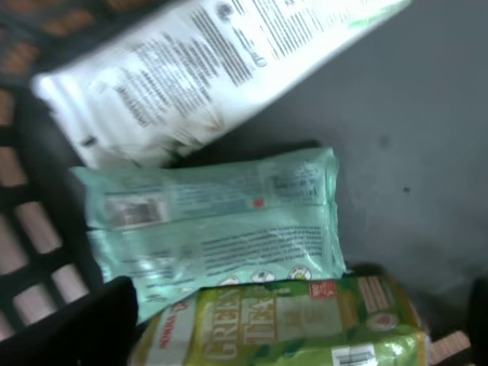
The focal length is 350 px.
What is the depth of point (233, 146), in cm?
19.7
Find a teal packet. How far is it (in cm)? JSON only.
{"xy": [222, 225], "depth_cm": 17.7}
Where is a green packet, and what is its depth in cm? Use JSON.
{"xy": [342, 322], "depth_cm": 17.0}
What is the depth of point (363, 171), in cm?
20.6
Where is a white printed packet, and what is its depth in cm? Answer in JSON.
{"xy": [177, 81], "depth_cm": 16.7}
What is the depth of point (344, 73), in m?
0.199
